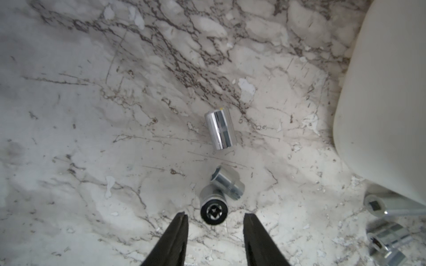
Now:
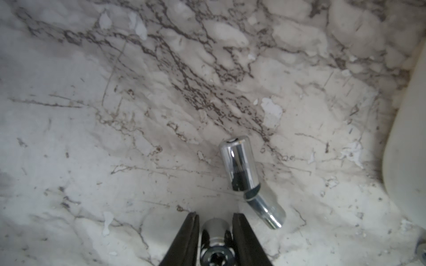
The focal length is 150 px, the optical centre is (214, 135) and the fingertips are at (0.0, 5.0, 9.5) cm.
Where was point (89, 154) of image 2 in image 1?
[94, 125]
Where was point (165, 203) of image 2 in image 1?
[160, 167]
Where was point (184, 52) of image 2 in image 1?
[175, 40]
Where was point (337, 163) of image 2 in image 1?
[300, 131]
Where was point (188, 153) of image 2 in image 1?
[180, 123]
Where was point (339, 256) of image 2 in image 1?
[305, 209]
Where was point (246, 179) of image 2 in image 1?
[226, 138]
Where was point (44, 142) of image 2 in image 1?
[53, 115]
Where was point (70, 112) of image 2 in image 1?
[77, 89]
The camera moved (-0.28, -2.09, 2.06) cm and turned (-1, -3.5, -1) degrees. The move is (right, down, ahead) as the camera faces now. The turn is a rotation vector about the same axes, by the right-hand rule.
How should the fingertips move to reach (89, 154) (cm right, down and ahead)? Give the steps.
Same point in image 1: (94, 125)
Lens distortion: small
Without the rotation = (94, 125) rotated by (1, 3.5, 1) degrees = (108, 121)
Disparity in y = 121 - 154 = -33 px
Pixels from centre = 121 - 135 = -14 px
Depth = (focal length × move down - pixels from centre × move ahead) / disparity = (150 × (-2.09) - (-14) × 2.06) / (-33) = (-313.5 - (-28.84)) / (-33) = -284.66 / (-33) = 8.6 cm
Right of the camera = (x - centre x) × depth / focal length = (89 - 214) × 8.6 / 150 = -7.2 cm
Down from the camera = (y - centre y) × depth / focal length = (154 - 135) × 8.6 / 150 = 1.1 cm
Offset = (right, down, depth) - fingertips = (-7.2, 1.1, 8.6) - (0.0, 5.0, 9.5) = (-7.2, -3.9, -0.9) cm
Between the fingers? no
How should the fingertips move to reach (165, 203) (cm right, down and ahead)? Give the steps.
Same point in image 1: (160, 167)
Lens distortion: small
Without the rotation = (160, 167) rotated by (1, 3.5, 1) degrees = (170, 163)
Disparity in y = 163 - 203 = -40 px
Pixels from centre = 163 - 135 = 28 px
Depth = (focal length × move down - pixels from centre × move ahead) / disparity = (150 × (-2.09) - 28 × 2.06) / (-40) = (-313.5 - 57.68) / (-40) = -371.18 / (-40) = 9.3 cm
Right of the camera ≈ -3.1 cm
Down from the camera ≈ 4.0 cm
Offset = (right, down, depth) - fingertips = (-3.1, 4.0, 9.3) - (0.0, 5.0, 9.5) = (-3.1, -1.0, -0.2) cm
Between the fingers? maybe
